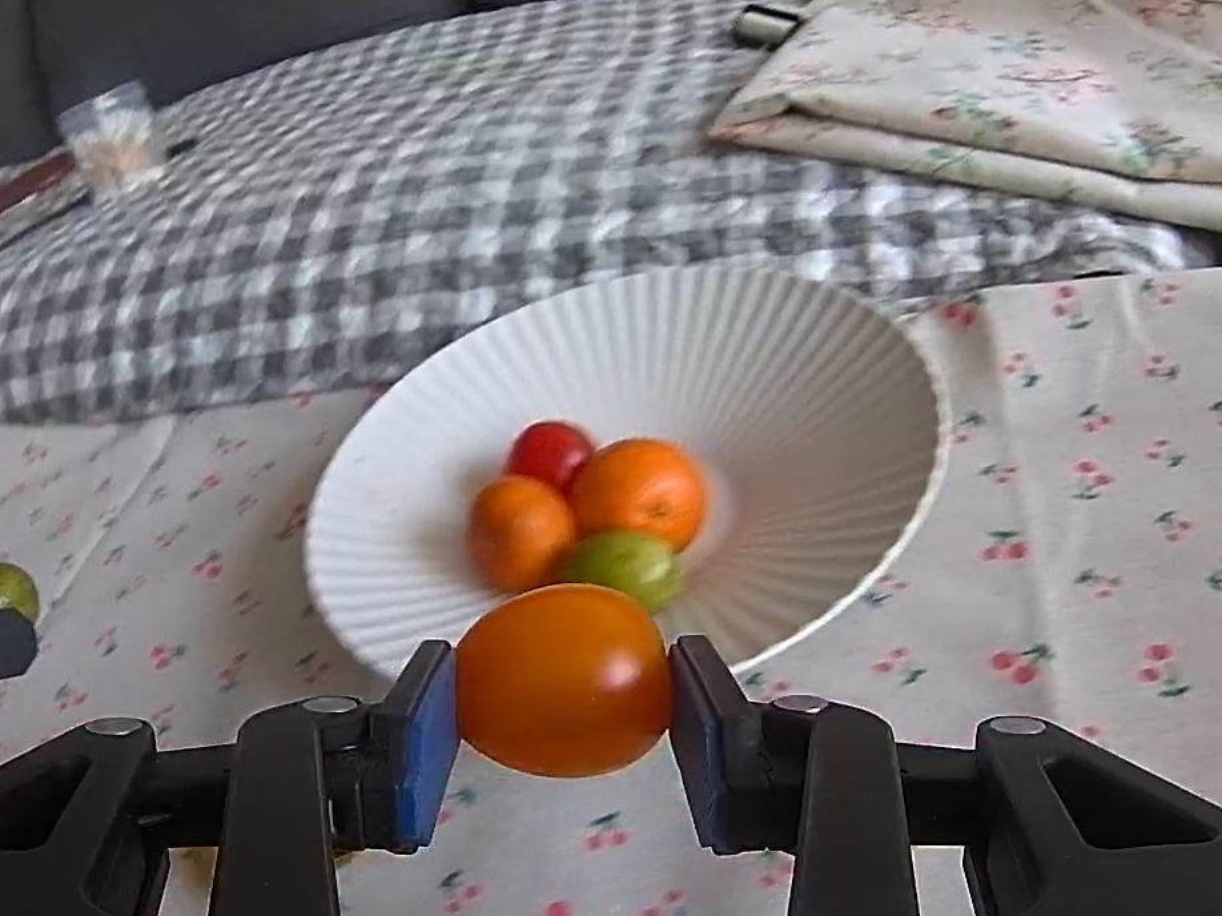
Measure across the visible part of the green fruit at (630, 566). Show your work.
Actual span ~ 3.4 cm
Opposite edges: (573, 547), (682, 583)
Apparent span = sqrt((682 - 573)**2 + (583 - 547)**2) = 115 px
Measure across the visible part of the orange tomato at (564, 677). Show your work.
Actual span ~ 2.6 cm
Opposite edges: (564, 585), (564, 776)
Apparent span = 776 - 585 = 191 px
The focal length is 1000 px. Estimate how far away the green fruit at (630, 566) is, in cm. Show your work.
Distance = focal length * actual span / apparent span = 1000 * 3.4 / 115 = 29.6 cm
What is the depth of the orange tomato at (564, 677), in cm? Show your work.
Distance = focal length * actual span / apparent span = 1000 * 2.6 / 191 = 13.6 cm
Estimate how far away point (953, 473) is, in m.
0.325
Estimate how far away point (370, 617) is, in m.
0.297
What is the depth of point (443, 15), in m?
0.925
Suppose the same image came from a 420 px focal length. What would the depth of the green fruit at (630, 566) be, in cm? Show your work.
Distance = focal length * actual span / apparent span = 420 * 3.4 / 115 = 12.4 cm
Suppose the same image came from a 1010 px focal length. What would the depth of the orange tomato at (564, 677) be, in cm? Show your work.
Distance = focal length * actual span / apparent span = 1010 * 2.6 / 191 = 13.7 cm
